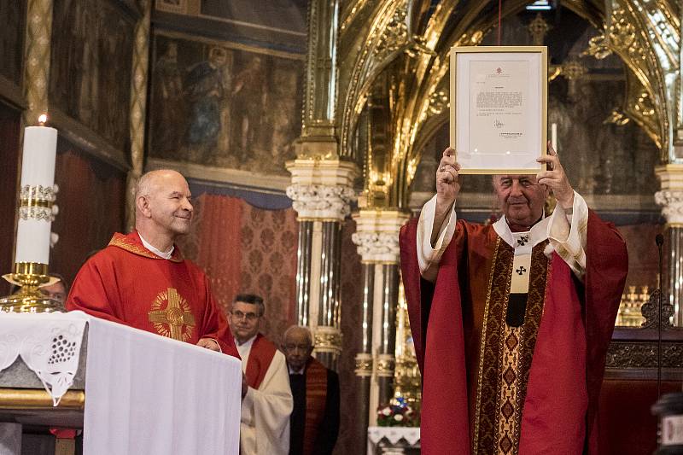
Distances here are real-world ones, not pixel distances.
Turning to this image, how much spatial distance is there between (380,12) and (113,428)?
30.9 feet

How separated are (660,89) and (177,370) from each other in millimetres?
9304

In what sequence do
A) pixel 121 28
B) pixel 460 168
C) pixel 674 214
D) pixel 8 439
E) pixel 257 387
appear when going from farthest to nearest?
pixel 121 28 > pixel 674 214 > pixel 257 387 > pixel 460 168 > pixel 8 439

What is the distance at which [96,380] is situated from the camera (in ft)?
11.9

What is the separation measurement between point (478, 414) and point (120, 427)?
2.05 meters

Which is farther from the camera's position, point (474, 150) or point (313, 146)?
point (313, 146)

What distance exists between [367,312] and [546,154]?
10435mm

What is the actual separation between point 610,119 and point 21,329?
48.2ft

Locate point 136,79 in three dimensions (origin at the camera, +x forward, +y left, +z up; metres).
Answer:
(15.01, 2.52, 1.81)

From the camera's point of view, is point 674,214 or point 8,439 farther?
point 674,214

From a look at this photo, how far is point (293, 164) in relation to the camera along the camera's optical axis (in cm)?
1238

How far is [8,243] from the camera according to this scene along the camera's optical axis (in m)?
11.3

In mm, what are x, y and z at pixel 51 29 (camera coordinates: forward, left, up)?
(12125, 2871, 1962)

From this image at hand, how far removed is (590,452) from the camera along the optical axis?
5184 mm

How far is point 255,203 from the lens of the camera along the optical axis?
16578 mm

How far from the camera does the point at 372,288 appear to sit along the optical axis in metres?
15.7

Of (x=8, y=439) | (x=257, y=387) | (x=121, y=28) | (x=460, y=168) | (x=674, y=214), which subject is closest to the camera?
(x=8, y=439)

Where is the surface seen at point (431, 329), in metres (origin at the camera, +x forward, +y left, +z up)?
(5.30, -0.39, -0.44)

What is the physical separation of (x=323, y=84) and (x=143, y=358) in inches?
343

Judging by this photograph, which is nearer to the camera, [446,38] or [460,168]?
[460,168]

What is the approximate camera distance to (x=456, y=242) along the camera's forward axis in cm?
554

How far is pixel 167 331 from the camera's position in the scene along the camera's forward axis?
5582 millimetres

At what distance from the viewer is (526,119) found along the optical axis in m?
5.28
